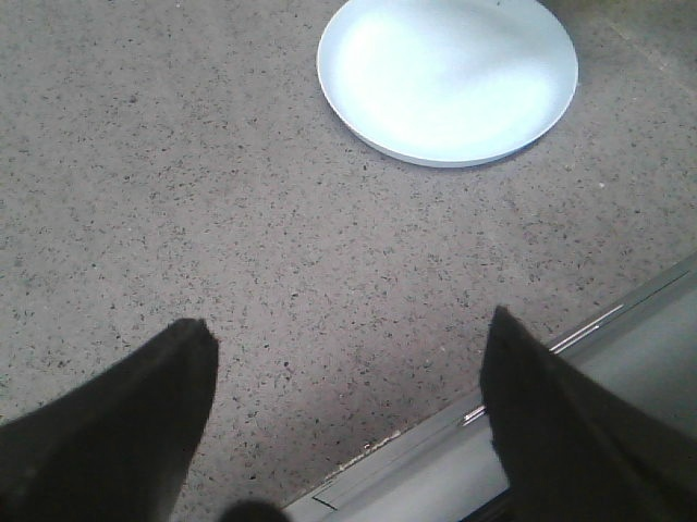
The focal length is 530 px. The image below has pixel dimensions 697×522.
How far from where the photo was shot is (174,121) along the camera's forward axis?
386 mm

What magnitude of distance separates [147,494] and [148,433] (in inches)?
0.42

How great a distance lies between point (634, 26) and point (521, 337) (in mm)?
411

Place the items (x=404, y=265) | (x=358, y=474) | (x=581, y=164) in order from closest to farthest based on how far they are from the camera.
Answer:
(x=358, y=474) < (x=404, y=265) < (x=581, y=164)

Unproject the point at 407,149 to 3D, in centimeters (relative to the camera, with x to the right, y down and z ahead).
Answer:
(3.9, -5.9, 36.0)

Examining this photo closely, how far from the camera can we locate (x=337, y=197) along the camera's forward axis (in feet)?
1.16

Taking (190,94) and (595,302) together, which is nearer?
(595,302)

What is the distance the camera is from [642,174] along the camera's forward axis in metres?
0.35

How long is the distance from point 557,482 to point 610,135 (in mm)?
337

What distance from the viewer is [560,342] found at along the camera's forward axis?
0.30 meters

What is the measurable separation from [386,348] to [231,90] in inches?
8.85

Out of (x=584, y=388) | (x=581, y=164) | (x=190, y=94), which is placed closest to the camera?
(x=584, y=388)

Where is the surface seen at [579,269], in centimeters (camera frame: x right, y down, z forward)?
(13.9, 1.9, 32.3)

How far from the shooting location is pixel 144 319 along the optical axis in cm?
31.6

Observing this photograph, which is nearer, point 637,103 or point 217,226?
point 217,226

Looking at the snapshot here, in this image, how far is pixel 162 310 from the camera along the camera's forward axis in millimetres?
318

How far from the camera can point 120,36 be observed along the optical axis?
43.0cm

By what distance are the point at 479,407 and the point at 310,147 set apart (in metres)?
0.20

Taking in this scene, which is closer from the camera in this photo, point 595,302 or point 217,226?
point 595,302

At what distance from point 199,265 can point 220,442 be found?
0.346ft

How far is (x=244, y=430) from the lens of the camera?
0.935ft

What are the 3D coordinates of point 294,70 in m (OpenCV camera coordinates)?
(-0.042, -0.127, 0.407)

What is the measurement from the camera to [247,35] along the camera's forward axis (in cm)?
42.6
